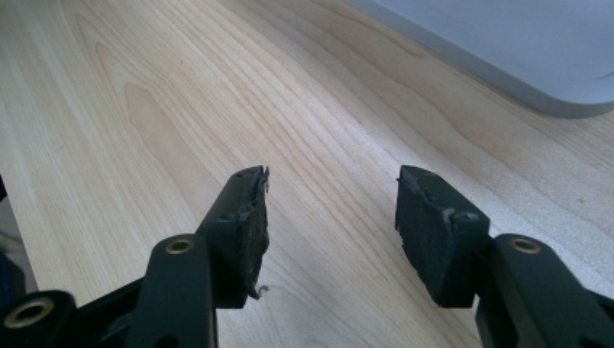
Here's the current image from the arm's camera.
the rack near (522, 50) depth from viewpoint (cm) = 12.7
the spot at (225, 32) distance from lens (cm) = 20.0
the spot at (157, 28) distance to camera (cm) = 22.5
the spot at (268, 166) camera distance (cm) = 16.5
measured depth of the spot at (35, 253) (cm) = 21.1
